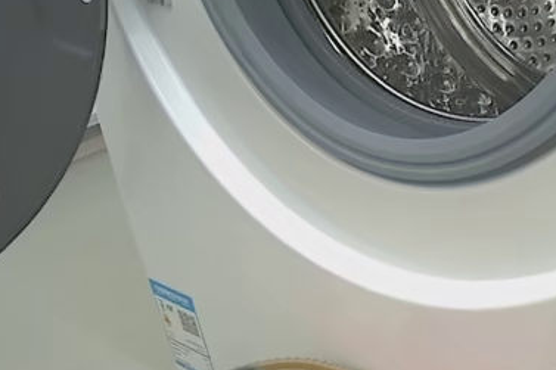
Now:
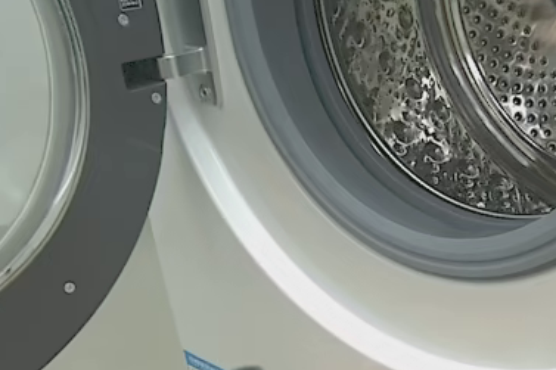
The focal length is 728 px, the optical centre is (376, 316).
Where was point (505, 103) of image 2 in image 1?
[482, 14]
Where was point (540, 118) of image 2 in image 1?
[520, 29]
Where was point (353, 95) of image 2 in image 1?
[317, 1]
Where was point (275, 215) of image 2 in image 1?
[232, 127]
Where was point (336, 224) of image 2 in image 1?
[297, 133]
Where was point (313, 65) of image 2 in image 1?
out of view
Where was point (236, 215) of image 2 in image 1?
[192, 129]
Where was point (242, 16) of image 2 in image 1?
out of view
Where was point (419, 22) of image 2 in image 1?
out of view
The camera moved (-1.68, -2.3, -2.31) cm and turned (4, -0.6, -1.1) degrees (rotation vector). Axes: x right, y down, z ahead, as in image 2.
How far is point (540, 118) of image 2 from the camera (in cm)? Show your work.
Match in image 1: (520, 29)
Lens distortion: small
Corrected for the turn = (520, 29) rotated by (-4, 0.6, 1.1) degrees = (529, 88)
Shift in y = 88 − 118 = -30 px
Pixels from centre = 88 − 316 = -228 px
Depth = (focal length × move down − pixels from centre × move ahead) ÷ shift = (728 × (-2.3) − (-228) × (-2.31)) ÷ (-30) = (-1674.4 − 526.68) ÷ (-30) = -2201.08 ÷ (-30) = 73.4 cm
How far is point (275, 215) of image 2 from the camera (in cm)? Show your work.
Match in image 1: (232, 127)
Lens distortion: small
Corrected for the turn = (232, 127) rotated by (-4, 0.6, 1.1) degrees = (245, 178)
Shift in y = 178 − 215 = -37 px
Pixels from centre = 178 − 316 = -138 px
Depth = (focal length × move down − pixels from centre × move ahead) ÷ shift = (728 × (-2.3) − (-138) × (-2.31)) ÷ (-37) = (-1674.4 − 318.78) ÷ (-37) = -1993.18 ÷ (-37) = 53.9 cm
